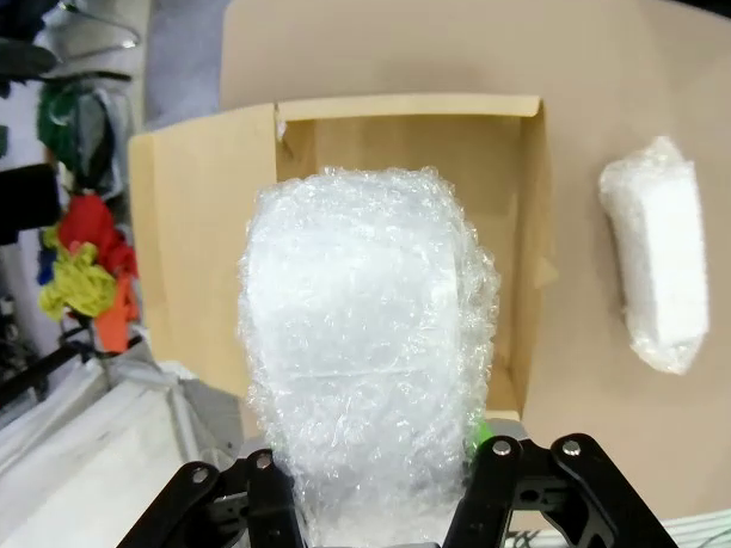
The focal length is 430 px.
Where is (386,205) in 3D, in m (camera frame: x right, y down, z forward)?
(0.005, -0.015, 0.095)

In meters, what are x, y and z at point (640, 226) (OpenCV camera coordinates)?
(0.200, -0.035, 0.271)

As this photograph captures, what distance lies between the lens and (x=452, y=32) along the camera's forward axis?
32.8 centimetres

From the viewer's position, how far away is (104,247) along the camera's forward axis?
1.257 metres

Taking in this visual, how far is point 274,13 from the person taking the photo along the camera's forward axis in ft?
1.149

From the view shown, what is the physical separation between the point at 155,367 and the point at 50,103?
1.093 m

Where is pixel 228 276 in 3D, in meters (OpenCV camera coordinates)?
(-0.108, 0.002, 0.331)

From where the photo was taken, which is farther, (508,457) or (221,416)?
(221,416)

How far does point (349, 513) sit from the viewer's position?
0.343 ft

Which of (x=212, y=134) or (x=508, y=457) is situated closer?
(x=508, y=457)

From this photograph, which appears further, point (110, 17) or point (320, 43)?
point (110, 17)

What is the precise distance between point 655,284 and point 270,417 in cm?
29.6

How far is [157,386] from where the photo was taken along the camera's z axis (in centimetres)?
160.5

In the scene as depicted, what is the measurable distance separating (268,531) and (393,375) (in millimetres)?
44

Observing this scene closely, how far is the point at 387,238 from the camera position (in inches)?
3.54

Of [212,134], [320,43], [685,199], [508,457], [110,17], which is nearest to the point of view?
[508,457]

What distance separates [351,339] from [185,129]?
324 mm

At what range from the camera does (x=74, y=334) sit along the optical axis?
156.6 cm

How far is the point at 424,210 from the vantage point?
9.4 cm

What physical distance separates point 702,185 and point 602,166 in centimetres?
11.0

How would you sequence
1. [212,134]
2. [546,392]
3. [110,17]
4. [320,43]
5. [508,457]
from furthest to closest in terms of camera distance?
1. [110,17]
2. [546,392]
3. [320,43]
4. [212,134]
5. [508,457]

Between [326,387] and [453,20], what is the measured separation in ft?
1.132

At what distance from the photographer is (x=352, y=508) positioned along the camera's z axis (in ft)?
0.340
